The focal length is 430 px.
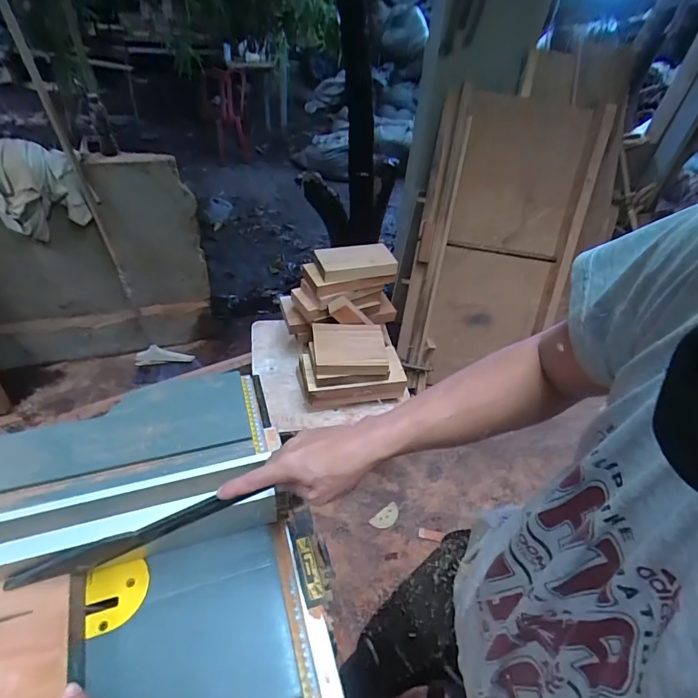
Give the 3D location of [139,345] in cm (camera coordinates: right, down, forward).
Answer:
(-101.4, -1.8, 206.7)

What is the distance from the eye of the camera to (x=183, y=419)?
70.6 cm

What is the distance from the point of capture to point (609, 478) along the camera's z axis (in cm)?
26.6

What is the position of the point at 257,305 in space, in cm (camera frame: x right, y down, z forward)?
(-61.3, -29.0, 287.7)

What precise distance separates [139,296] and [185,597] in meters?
1.603

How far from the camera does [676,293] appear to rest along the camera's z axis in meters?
0.238

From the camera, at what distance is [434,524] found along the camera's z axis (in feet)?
5.302

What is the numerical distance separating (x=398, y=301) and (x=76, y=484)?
4.997 ft

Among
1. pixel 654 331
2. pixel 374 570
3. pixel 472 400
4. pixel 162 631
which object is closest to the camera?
pixel 654 331

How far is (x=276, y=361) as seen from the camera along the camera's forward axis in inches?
59.11

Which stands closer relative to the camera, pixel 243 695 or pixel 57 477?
pixel 243 695

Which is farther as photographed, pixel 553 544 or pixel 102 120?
pixel 102 120

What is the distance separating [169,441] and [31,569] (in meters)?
0.236

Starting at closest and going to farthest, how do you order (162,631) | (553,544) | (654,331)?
(654,331) → (553,544) → (162,631)

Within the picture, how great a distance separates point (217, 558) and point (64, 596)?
0.552ft

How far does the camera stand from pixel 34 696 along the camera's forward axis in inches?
16.46

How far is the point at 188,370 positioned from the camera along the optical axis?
201.4 centimetres

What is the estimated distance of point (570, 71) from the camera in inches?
74.85

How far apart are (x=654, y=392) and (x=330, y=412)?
3.739 feet

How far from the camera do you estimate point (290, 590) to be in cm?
54.8

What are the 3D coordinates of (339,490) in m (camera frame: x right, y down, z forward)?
(-0.010, 0.143, 0.430)

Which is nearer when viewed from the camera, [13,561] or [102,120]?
[13,561]

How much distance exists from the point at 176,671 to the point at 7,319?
194.0 cm
